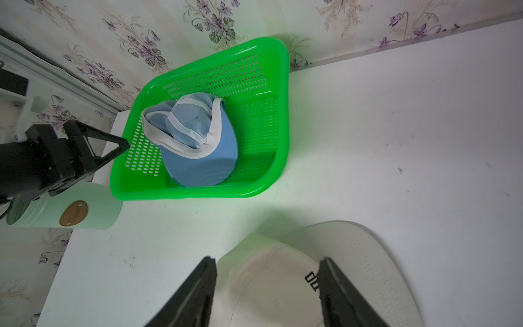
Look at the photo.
Getting the TCP in line with the green basket at (244, 74) takes 0.042 m left and 0.071 m up.
The separation between the fingertips and the brim at (336, 240) measures 0.208 m.
Measured along the approach axis, the fingertips are short of the cap at (191, 131) by 0.313 m.
